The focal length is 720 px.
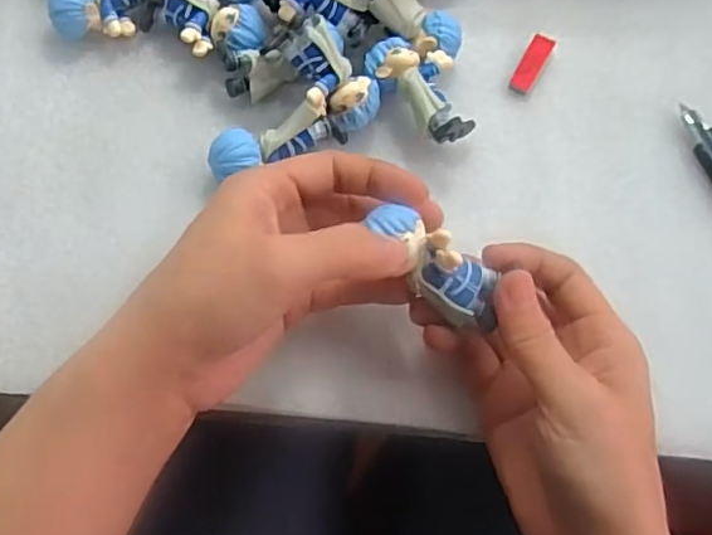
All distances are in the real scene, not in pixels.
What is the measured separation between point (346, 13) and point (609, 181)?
0.518ft

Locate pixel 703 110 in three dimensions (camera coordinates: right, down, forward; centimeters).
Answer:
(18.5, -8.5, 38.1)

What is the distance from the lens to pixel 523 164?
0.362 meters

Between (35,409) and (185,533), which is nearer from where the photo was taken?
(35,409)

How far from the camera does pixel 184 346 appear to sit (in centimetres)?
23.6

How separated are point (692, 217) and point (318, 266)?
0.215m

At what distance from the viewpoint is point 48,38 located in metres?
0.357

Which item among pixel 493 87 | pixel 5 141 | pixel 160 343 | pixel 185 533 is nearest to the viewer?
pixel 160 343

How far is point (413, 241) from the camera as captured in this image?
27.1cm

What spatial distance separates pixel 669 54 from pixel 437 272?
22.0 cm

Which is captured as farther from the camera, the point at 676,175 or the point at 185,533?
the point at 185,533

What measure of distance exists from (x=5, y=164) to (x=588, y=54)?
0.306m

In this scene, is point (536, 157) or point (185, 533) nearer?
point (536, 157)

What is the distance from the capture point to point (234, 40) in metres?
0.344

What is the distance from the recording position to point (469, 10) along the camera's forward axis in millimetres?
393

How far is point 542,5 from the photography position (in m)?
0.396

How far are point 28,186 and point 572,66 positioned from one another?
0.286 m

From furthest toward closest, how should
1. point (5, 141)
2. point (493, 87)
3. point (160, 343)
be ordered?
point (493, 87) → point (5, 141) → point (160, 343)

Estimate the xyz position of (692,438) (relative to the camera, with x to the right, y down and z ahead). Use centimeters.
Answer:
(14.3, 7.1, 32.4)

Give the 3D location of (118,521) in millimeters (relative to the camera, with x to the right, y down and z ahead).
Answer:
(-84, 88, 263)

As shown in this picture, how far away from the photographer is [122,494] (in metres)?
0.256

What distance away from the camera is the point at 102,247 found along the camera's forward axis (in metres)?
0.326

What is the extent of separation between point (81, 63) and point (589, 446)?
0.293 metres
